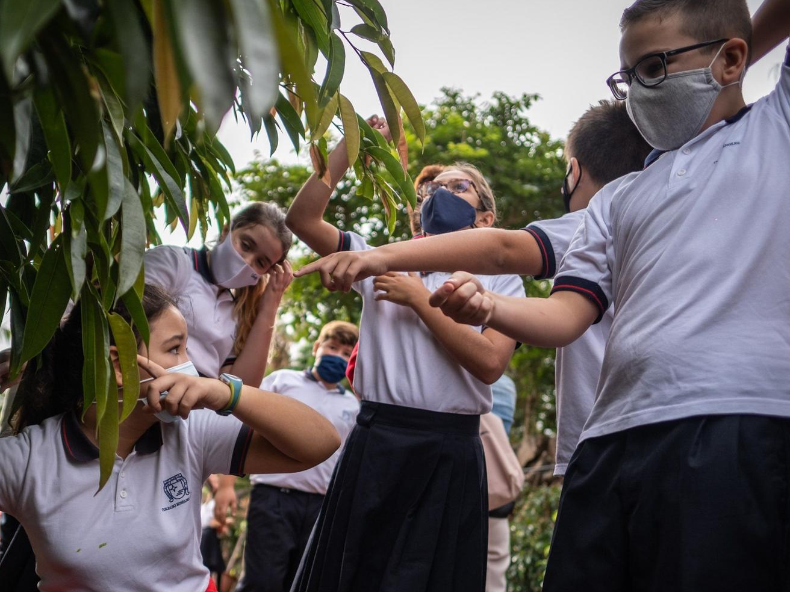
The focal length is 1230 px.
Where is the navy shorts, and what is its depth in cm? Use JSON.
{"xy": [677, 588], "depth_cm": 131.7}
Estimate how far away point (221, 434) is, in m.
1.631
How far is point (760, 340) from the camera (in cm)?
133.6
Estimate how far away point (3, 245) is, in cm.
132.8
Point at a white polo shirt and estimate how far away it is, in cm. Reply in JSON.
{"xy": [722, 263], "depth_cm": 137.1}
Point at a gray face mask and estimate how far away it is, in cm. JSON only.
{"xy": [674, 106], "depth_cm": 147.9}
